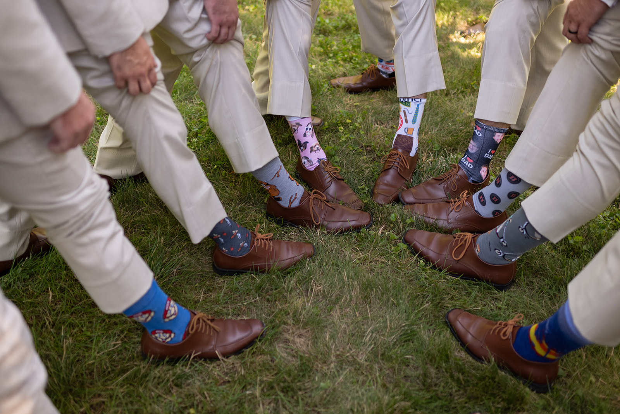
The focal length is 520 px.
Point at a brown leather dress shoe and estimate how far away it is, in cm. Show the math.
Position in the image: (205, 338)
Endpoints: (142, 349), (263, 328)
Size in pixels = √((263 - 142)² + (349 - 328)²) = 123 px
Physical size ≈ 28.0 cm
Distance = focal length × physical size / size in pixels = 520 × 28.0 / 123 = 118.4 cm
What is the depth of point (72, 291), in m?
1.317
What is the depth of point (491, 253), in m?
1.317
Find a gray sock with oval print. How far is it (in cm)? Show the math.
Position in the image: (508, 240)
Endpoints: (478, 255), (534, 228)
Size in pixels = √((534 - 478)² + (255 - 228)²) = 62 px
Physical size ≈ 14.9 cm
Distance = focal length × physical size / size in pixels = 520 × 14.9 / 62 = 125.0 cm
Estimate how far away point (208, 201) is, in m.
1.205
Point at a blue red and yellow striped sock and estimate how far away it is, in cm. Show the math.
Position in the image: (549, 338)
Endpoints: (515, 350), (576, 328)
Size in pixels = √((576 - 515)² + (350 - 328)²) = 65 px
Physical size ≈ 13.2 cm
Distance = focal length × physical size / size in pixels = 520 × 13.2 / 65 = 105.6 cm
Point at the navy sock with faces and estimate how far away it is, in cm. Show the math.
Position in the image: (481, 151)
Endpoints: (469, 181), (491, 127)
Size in pixels = √((491 - 469)² + (181 - 127)²) = 58 px
Physical size ≈ 17.5 cm
Distance = focal length × physical size / size in pixels = 520 × 17.5 / 58 = 156.9 cm
